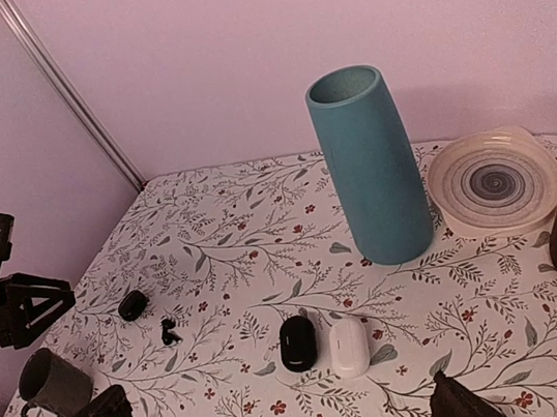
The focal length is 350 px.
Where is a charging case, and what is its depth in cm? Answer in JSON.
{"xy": [348, 340], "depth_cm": 33.3}
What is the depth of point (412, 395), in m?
0.287
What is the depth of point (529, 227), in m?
0.330
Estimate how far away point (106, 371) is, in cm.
47.4
